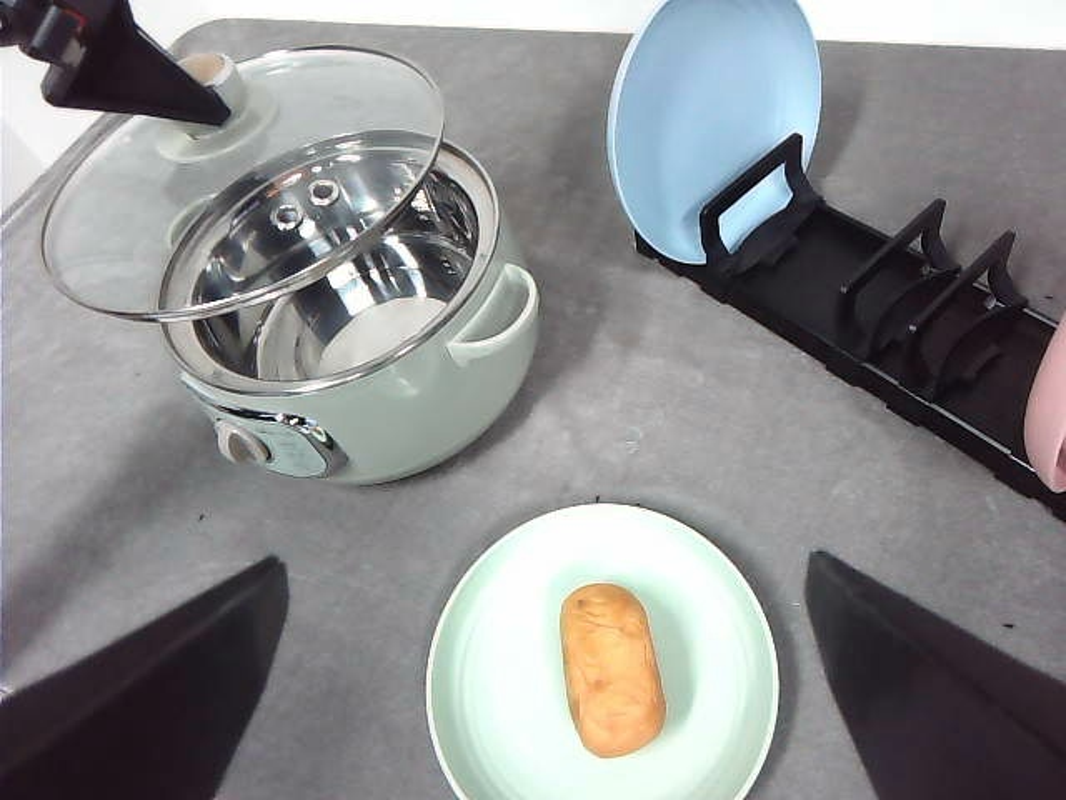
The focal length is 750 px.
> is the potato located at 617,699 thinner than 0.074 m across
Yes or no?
Yes
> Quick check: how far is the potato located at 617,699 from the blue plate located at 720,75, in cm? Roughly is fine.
43
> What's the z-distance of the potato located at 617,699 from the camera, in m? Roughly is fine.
0.39
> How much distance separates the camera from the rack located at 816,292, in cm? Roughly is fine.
56
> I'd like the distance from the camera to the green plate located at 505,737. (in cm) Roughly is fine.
43
